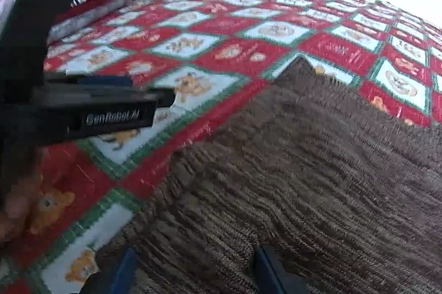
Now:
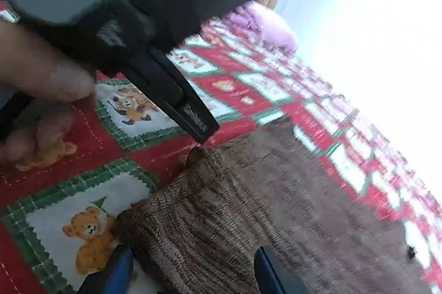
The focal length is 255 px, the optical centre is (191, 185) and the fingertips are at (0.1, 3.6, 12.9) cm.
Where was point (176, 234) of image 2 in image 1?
[152, 259]
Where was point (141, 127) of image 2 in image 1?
[130, 147]
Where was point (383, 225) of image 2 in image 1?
out of view
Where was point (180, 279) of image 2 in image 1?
out of view
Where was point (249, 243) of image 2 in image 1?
[238, 247]
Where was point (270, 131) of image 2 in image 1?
[277, 84]
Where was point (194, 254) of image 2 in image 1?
[176, 272]
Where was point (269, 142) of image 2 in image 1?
[279, 98]
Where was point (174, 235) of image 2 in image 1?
[149, 261]
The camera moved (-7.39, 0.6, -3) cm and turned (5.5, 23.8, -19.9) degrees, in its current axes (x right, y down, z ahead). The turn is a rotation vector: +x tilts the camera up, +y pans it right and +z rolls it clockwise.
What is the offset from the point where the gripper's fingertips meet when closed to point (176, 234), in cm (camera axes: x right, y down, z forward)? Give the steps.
In image 1: (152, 259)
Lens distortion: small
With the camera's turn undone = (152, 259) rotated by (-5.5, -23.8, 19.9) degrees = (-9, 261)
Disparity in x = -9 − 176 = -185 px
Pixels from centre = -9 − 191 = -200 px
Depth = (focal length × move right − pixels from centre × move ahead) ÷ disparity = (255 × (-7.39) − (-200) × (-3)) ÷ (-185) = (-1884.45 − 600) ÷ (-185) = -2484.45 ÷ (-185) = 13.4 cm
Right of the camera = (x − centre x) × depth ÷ focal length = (176 − 191) × 13.4 ÷ 255 = -0.8 cm
Down from the camera = (y − centre y) × depth ÷ focal length = (234 − 185) × 13.4 ÷ 255 = 2.6 cm
Offset = (right, down, depth) − fingertips = (-0.8, 2.6, 13.4) − (0.1, 3.6, 12.9) = (-0.9, -1.0, 0.5) cm
Between the fingers? maybe
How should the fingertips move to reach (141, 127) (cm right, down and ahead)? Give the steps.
In image 1: (130, 147)
Lens distortion: small
With the camera's turn undone = (130, 147) rotated by (-5.5, -23.8, 19.9) degrees = (19, 124)
Disparity in x = 19 − 141 = -122 px
Pixels from centre = 19 − 191 = -172 px
Depth = (focal length × move right − pixels from centre × move ahead) ÷ disparity = (255 × (-7.39) − (-172) × (-3)) ÷ (-122) = (-1884.45 − 516) ÷ (-122) = -2400.45 ÷ (-122) = 19.7 cm
Right of the camera ≈ -4.0 cm
Down from the camera ≈ -4.6 cm
Offset = (right, down, depth) − fingertips = (-4.0, -4.6, 19.7) − (0.1, 3.6, 12.9) = (-4.1, -8.2, 6.8) cm
Between the fingers? no
